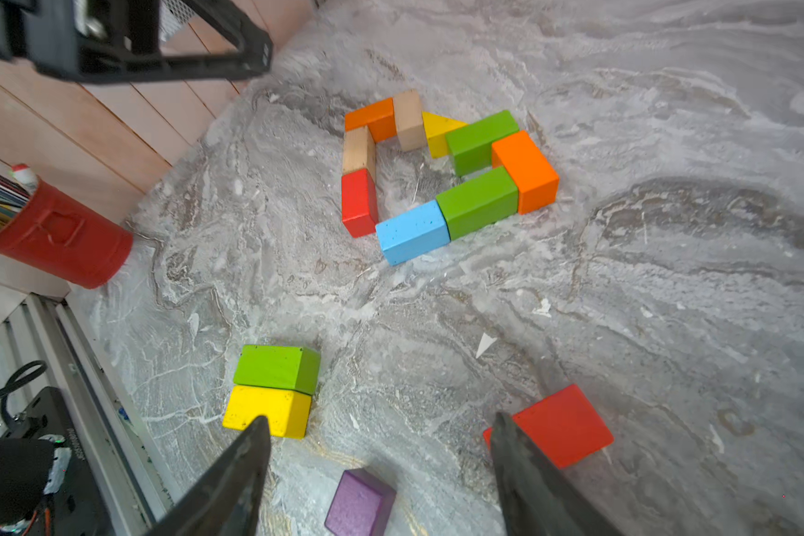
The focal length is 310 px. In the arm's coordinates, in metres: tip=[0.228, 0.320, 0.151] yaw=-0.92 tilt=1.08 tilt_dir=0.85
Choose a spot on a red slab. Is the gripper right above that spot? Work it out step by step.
Red slab: pixel (561, 422)
Spot straight below the gripper: (453, 453)
Gap right in the picture ≈ 0.064 m
Gap up in the picture ≈ 0.013 m
Picture right, in the arm's axes = (cos(yaw), sin(yaw)) = (cos(-0.92), sin(-0.92)) = (0.606, -0.796)
Picture up, in the arm's axes = (-sin(yaw), cos(yaw)) = (0.796, 0.606)
Move = gap right × picture right + gap up × picture up = 0.064 × (0.606, -0.796) + 0.013 × (0.796, 0.606) = (0.049, -0.043) m
Target = tip + move = (0.228, 0.320) + (0.049, -0.043) = (0.277, 0.277) m
Length of the move = √(0.049² + (-0.043)²) = 0.065 m
Lined up (within 0.02 m)? 0.065 ≥ 0.02, so no
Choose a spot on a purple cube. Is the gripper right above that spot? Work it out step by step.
Purple cube: pixel (359, 511)
Spot straight below the gripper: (453, 453)
Gap right in the picture ≈ -0.053 m
Gap up in the picture ≈ -0.028 m
Picture right, in the arm's axes = (cos(yaw), sin(yaw)) = (cos(-0.92), sin(-0.92)) = (0.606, -0.796)
Picture up, in the arm's axes = (-sin(yaw), cos(yaw)) = (0.796, 0.606)
Move = gap right × picture right + gap up × picture up = -0.053 × (0.606, -0.796) + (-0.028) × (0.796, 0.606) = (-0.054, 0.025) m
Target = tip + move = (0.228, 0.320) + (-0.054, 0.025) = (0.174, 0.345) m
Length of the move = √((-0.054)² + 0.025²) = 0.060 m
Lined up (within 0.02 m)? 0.060 ≥ 0.02, so no
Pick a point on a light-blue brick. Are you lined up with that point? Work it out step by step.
Light-blue brick: pixel (411, 233)
Spot straight below the gripper: (453, 453)
Gap right in the picture ≈ -0.014 m
Gap up in the picture ≈ 0.148 m
Picture right, in the arm's axes = (cos(yaw), sin(yaw)) = (cos(-0.92), sin(-0.92)) = (0.606, -0.796)
Picture up, in the arm's axes = (-sin(yaw), cos(yaw)) = (0.796, 0.606)
Move = gap right × picture right + gap up × picture up = -0.014 × (0.606, -0.796) + 0.148 × (0.796, 0.606) = (0.109, 0.101) m
Target = tip + move = (0.228, 0.320) + (0.109, 0.101) = (0.337, 0.421) m
Length of the move = √(0.109² + 0.101²) = 0.149 m
Lined up (within 0.02 m)? 0.149 ≥ 0.02, so no
